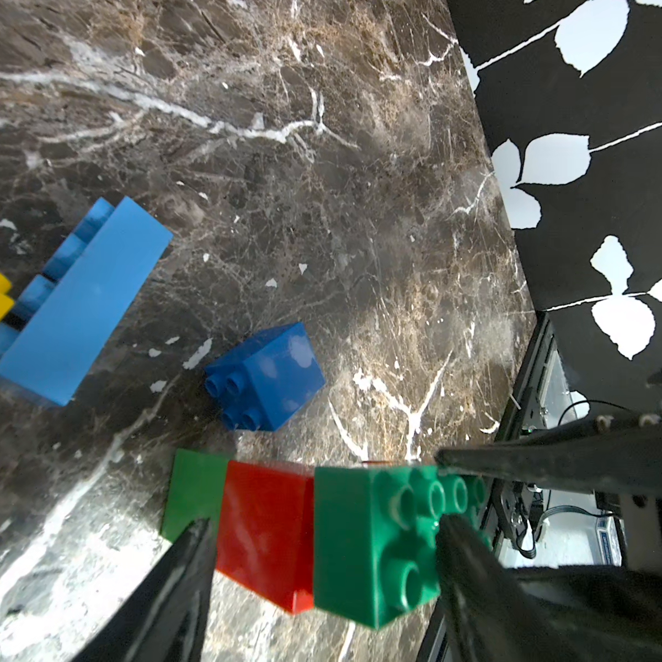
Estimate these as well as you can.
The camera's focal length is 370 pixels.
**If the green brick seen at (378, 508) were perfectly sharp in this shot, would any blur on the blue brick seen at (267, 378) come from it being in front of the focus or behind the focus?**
behind the focus

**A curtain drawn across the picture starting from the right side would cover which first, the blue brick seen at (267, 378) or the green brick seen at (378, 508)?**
the green brick

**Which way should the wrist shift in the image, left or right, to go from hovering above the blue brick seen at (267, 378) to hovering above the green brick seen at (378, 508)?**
right

